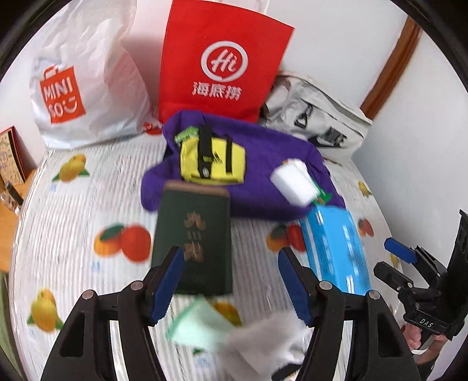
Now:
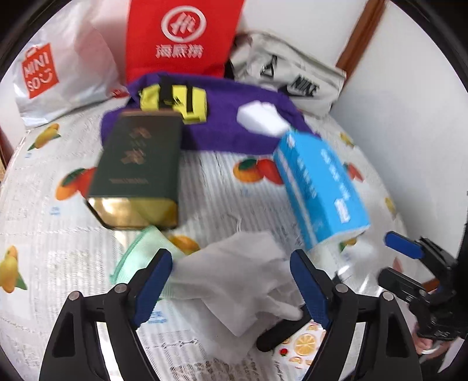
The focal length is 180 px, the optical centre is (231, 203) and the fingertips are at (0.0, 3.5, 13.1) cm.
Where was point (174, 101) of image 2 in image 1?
[213, 157]
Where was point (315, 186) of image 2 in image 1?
[333, 265]
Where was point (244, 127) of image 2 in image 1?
[277, 191]
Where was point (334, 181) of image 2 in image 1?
[349, 258]
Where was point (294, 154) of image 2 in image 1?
[321, 230]
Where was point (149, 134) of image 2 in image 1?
[203, 224]
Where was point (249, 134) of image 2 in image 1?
[282, 201]
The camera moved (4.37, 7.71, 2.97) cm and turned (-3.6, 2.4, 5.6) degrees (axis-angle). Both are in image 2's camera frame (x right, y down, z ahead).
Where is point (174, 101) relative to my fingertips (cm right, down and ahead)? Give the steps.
Match in image 1: (213, 157)
Lens distortion: too large to triangulate
Estimated depth ≈ 24.8 cm
Right of the camera ≈ -9.2 cm
Down from the camera ≈ -16.5 cm
Offset = (right, down, depth) - fingertips = (-9.2, -16.5, 24.8) - (0.0, 3.5, 13.1) = (-9.2, -20.0, 11.7) cm
Is that point where the fingertips would close? no
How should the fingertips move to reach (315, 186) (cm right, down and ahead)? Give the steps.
Match in image 1: (333, 265)
Lens distortion: too large to triangulate
Estimated depth ≈ 18.8 cm
Right of the camera ≈ 9.6 cm
Down from the camera ≈ -1.9 cm
Offset = (right, down, depth) - fingertips = (9.6, -1.9, 18.8) - (0.0, 3.5, 13.1) = (9.6, -5.4, 5.7) cm
Is that point where the fingertips would close? no
